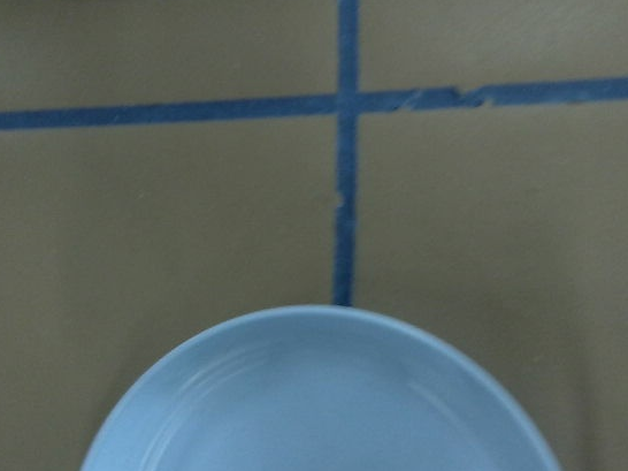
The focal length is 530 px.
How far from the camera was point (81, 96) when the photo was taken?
0.266 m

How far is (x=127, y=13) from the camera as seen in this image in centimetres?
26.9

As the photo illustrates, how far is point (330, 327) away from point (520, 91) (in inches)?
5.23

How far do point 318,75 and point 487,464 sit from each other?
0.183 meters

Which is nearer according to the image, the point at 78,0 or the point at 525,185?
the point at 525,185

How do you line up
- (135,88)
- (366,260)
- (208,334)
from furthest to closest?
(135,88) → (366,260) → (208,334)

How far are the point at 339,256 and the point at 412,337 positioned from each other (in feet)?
0.172

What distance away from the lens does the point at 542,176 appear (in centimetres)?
23.1

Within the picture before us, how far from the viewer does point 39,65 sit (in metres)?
0.272

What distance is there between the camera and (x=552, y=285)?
8.86 inches

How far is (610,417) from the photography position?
0.216 metres

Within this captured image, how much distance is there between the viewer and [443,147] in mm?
238

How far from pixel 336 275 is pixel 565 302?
3.78 inches

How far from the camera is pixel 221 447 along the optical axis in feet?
0.753

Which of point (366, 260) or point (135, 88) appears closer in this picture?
point (366, 260)

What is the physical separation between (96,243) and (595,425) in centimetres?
23.4

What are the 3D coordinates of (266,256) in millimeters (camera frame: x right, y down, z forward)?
(-22, 10, 243)

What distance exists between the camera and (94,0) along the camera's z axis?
272mm

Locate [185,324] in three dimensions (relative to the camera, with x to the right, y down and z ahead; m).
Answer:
(-0.059, 0.041, 0.244)

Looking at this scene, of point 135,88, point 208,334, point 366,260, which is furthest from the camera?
point 135,88

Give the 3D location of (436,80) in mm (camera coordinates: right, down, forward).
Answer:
(55, -70, 243)

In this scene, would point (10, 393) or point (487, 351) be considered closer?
point (487, 351)

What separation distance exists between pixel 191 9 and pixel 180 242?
0.380 ft
